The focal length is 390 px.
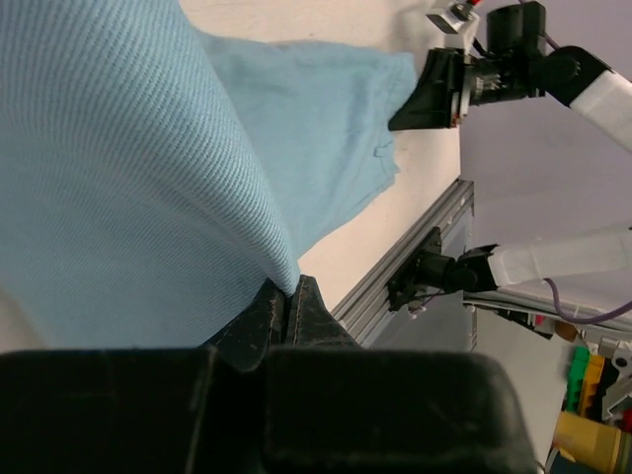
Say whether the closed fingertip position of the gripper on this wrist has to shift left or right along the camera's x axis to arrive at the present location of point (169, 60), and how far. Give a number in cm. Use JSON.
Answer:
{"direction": "left", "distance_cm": 3.0}

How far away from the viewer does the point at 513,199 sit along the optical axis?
853mm

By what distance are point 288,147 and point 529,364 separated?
8.547ft

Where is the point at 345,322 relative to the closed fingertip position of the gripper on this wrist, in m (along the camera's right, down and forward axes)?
(0.061, 0.106, 0.436)

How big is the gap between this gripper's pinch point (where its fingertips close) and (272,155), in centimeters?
27.4

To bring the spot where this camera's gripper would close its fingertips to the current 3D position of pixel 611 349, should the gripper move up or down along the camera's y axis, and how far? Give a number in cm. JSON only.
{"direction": "down", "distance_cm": 22.9}

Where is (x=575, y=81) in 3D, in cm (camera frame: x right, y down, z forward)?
(33.3, -19.9, 47.8)

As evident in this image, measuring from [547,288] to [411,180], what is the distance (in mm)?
515

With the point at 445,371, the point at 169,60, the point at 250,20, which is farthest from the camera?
the point at 250,20

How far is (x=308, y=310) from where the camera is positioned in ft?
0.342

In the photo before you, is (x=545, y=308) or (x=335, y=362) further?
(x=545, y=308)

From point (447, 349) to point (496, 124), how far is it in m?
0.568

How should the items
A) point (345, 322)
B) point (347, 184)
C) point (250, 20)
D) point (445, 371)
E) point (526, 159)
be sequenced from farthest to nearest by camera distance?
point (526, 159)
point (345, 322)
point (347, 184)
point (250, 20)
point (445, 371)

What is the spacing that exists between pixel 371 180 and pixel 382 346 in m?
0.317

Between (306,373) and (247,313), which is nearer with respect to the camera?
(306,373)

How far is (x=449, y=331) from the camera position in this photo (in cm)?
99.8

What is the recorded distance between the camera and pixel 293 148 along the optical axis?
0.425 metres

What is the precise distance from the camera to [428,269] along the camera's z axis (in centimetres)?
70.3

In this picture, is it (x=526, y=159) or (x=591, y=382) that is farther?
(x=591, y=382)

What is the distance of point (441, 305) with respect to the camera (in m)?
0.912

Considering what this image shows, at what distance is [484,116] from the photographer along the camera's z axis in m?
0.789

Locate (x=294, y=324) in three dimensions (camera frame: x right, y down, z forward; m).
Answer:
(-0.003, 0.020, 0.095)

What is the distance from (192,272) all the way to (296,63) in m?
0.319

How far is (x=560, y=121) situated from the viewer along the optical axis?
71.3 centimetres

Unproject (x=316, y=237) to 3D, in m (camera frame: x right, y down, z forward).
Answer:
(0.010, -0.004, 0.472)

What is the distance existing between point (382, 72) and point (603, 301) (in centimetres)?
75.0

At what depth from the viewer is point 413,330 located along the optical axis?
800 millimetres
